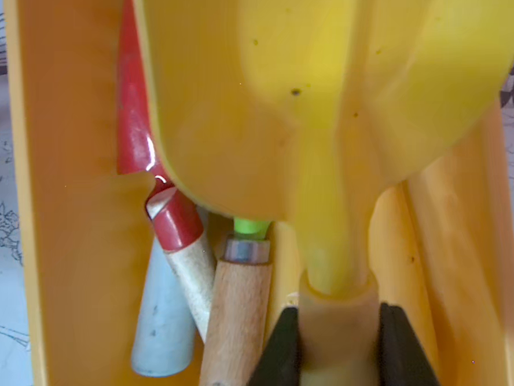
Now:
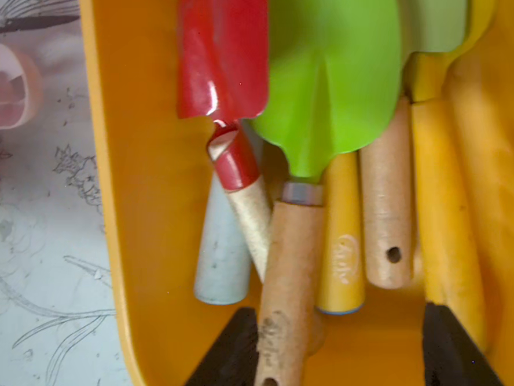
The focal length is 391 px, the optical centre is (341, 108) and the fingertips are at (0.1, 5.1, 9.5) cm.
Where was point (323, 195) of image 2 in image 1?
[269, 251]
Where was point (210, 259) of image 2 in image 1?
[150, 326]
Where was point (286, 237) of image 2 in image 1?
[228, 300]
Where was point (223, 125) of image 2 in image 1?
[163, 181]
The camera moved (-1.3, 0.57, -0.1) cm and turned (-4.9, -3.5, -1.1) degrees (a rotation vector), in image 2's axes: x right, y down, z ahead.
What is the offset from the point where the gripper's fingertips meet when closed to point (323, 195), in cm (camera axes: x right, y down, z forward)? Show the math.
Match in image 1: (269, 251)
Lens distortion: small
With the camera's turn undone = (269, 251) rotated by (4.9, 3.5, 1.1) degrees = (293, 212)
Parallax in x = 293 - 323 = -30 px
Pixels from centre = 293 - 341 = -48 px
Depth = (focal length * move right - pixels from centre * move ahead) / parallax = (391 * (-1.3) - (-48) * (-0.1)) / (-30) = (-508.3 - 4.8) / (-30) = -513.1 / (-30) = 17.1 cm
Right of the camera: about -0.8 cm
Down from the camera: about 3.5 cm
From the fingertips = (right, down, depth) - fingertips = (-0.8, 3.5, 17.1) - (0.1, 5.1, 9.5) = (-0.9, -1.6, 7.6) cm
Between the fingers? no
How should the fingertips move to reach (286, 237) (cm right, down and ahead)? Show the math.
Match in image 1: (228, 300)
Lens distortion: small
With the camera's turn undone = (228, 300) rotated by (4.9, 3.5, 1.1) degrees = (254, 256)
Parallax in x = 254 - 286 = -32 px
Pixels from centre = 254 - 341 = -87 px
Depth = (focal length * move right - pixels from centre * move ahead) / parallax = (391 * (-1.3) - (-87) * (-0.1)) / (-32) = (-508.3 - 8.7) / (-32) = -517 / (-32) = 16.2 cm
Right of the camera: about -2.3 cm
Down from the camera: about 5.0 cm
From the fingertips = (right, down, depth) - fingertips = (-2.3, 5.0, 16.2) - (0.1, 5.1, 9.5) = (-2.4, -0.1, 6.7) cm
Between the fingers? no
